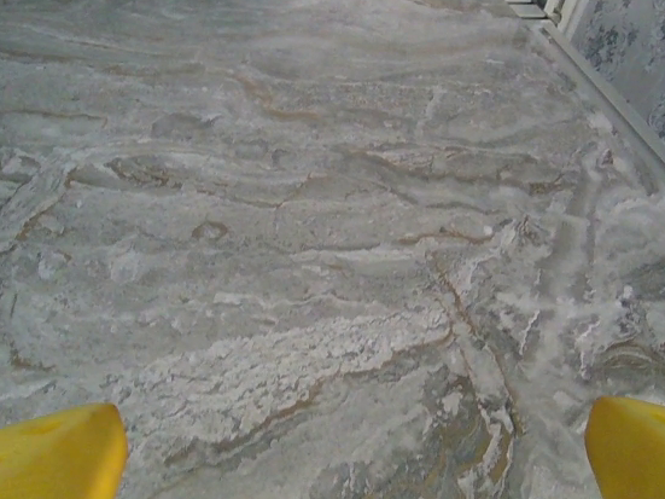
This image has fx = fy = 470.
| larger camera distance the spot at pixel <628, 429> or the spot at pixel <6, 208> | The spot at pixel <6, 208>. |
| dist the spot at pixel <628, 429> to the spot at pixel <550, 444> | 8.5 cm. |
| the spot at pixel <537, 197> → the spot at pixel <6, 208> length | 24.5 cm. |
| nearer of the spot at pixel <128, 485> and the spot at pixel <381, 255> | The spot at pixel <128, 485>. |
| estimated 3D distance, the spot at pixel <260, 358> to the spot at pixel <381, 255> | 6.8 cm. |
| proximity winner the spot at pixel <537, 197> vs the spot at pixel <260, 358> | The spot at pixel <260, 358>. |
